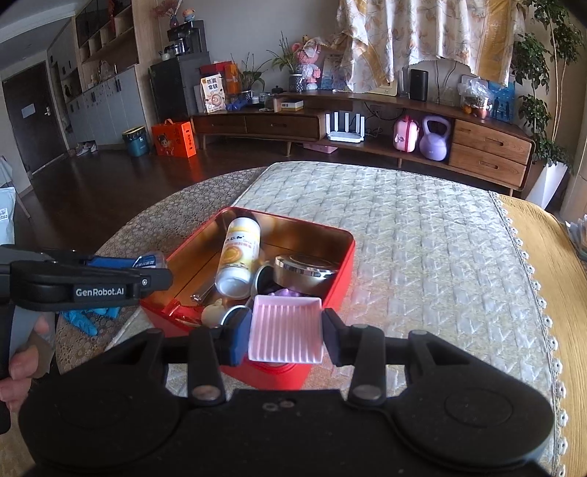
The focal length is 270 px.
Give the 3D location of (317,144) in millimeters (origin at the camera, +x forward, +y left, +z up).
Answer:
(1716, -191, 703)

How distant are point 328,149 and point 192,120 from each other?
1.18 metres

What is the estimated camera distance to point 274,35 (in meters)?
1.59

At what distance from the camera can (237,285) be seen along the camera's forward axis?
0.29 meters

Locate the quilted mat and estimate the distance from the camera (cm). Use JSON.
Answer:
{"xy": [422, 239], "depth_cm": 37.8}

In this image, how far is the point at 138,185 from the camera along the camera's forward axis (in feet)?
6.04

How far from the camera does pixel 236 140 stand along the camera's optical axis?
7.482 feet

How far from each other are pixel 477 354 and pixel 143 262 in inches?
13.76

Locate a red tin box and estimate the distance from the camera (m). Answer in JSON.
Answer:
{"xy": [341, 279], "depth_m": 0.268}

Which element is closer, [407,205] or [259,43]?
[407,205]

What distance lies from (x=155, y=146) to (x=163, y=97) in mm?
570

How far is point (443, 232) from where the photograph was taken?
0.39 metres

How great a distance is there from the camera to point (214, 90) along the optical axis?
190.5 centimetres

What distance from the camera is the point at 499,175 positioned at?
1.19m

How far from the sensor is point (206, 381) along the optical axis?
0.06m

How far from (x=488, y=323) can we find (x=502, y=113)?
173.9 cm

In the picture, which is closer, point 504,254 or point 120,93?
point 504,254

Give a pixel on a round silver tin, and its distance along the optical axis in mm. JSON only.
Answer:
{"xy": [305, 270], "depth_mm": 257}

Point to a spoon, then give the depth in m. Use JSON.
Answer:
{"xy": [202, 294], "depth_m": 0.321}

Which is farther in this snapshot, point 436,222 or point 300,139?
point 300,139

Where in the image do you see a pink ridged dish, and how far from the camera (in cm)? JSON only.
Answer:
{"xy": [284, 330], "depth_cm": 13.7}

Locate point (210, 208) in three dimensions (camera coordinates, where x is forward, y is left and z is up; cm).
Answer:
(49.9, 14.6, 7.9)
